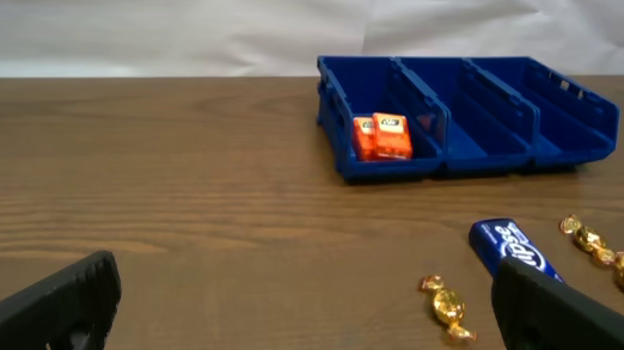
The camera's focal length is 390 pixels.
Question: Can I get the width of the orange candy at (392, 130)?
1. 1.4 in
2. 2.3 in
Answer: 1.

